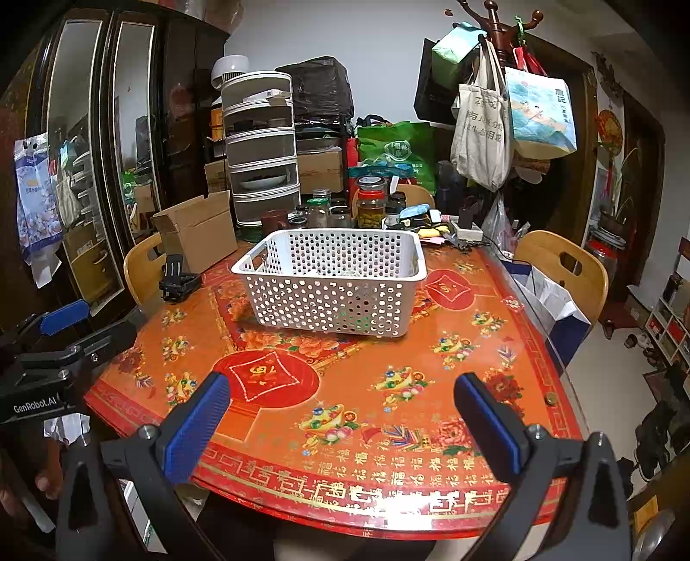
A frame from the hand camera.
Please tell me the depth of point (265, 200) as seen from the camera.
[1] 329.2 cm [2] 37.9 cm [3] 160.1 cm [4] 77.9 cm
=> 4
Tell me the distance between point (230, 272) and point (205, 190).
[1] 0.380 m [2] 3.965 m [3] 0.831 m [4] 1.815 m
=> 3
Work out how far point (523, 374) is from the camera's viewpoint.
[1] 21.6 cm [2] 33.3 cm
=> 2
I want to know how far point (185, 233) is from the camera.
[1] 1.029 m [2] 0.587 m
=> 2
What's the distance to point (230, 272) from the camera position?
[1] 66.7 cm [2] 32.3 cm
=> 1
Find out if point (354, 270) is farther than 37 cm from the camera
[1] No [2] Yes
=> 2
